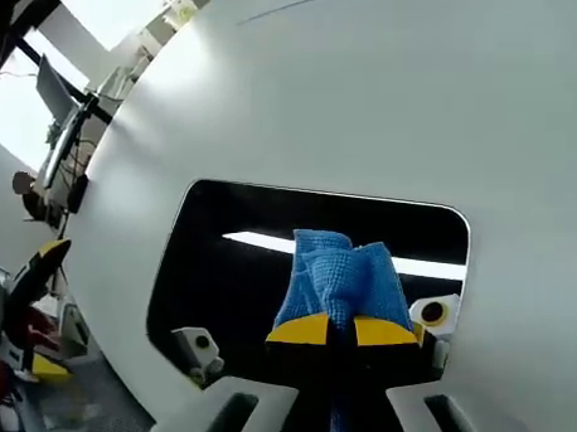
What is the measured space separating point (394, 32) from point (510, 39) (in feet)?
0.381

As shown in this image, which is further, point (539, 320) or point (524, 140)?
point (524, 140)

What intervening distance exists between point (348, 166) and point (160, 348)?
21.2cm

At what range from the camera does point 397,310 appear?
0.331 feet

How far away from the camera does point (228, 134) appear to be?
242 mm

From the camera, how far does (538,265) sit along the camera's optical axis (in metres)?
0.090

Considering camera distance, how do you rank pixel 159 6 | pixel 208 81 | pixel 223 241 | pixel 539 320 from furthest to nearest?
pixel 159 6 → pixel 208 81 → pixel 223 241 → pixel 539 320

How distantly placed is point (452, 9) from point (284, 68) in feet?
0.651

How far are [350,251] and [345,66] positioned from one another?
6.95 inches

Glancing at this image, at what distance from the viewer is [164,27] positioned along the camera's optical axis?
3228mm

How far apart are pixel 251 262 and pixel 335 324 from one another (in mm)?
88

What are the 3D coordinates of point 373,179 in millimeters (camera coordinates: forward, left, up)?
(154, -51, 22)

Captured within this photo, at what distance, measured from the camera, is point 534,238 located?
0.311ft

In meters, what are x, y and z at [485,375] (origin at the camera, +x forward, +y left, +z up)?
(0.086, -0.092, -0.083)

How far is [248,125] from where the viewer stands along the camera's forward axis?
0.763ft

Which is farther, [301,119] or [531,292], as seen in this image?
[301,119]

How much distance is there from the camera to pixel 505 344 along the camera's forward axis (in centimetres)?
8.7

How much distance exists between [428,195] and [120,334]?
0.319 m

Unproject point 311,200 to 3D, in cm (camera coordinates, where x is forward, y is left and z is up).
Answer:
(16.6, -1.5, 0.9)

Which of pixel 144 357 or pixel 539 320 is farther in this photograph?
pixel 144 357

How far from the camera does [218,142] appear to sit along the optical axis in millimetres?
245

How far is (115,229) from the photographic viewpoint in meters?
0.302

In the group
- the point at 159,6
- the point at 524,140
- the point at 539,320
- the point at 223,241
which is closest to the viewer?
the point at 539,320
